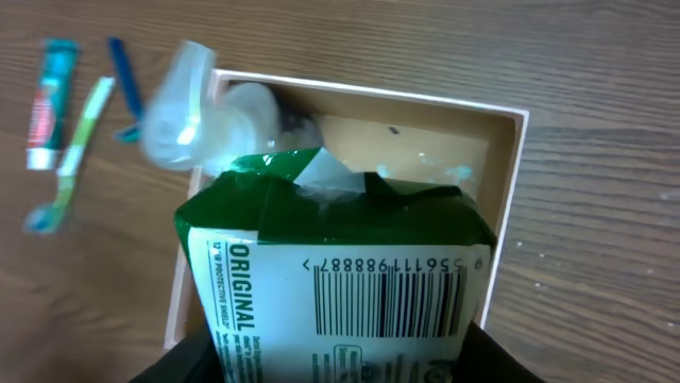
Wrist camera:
> If you pull the toothpaste tube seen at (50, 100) toward the centre of the photo, on which side of it are you, right or left?
right
> Would taping a card over the left half of the image leave the toothpaste tube mostly uncovered?
no
